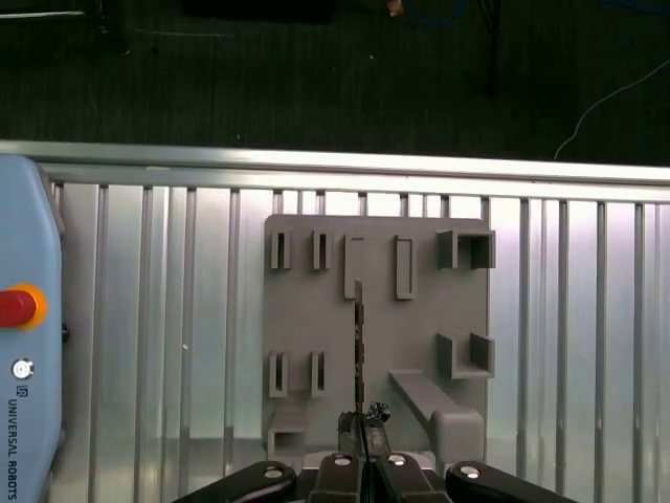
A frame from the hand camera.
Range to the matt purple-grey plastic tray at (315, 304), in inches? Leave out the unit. 15
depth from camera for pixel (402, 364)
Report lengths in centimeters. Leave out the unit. 38
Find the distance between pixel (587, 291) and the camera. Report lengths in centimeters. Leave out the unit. 40
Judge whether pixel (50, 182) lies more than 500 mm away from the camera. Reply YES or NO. NO.
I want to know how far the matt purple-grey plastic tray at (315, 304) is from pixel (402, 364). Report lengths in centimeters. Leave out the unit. 10
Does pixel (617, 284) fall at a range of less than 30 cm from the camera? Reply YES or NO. NO.
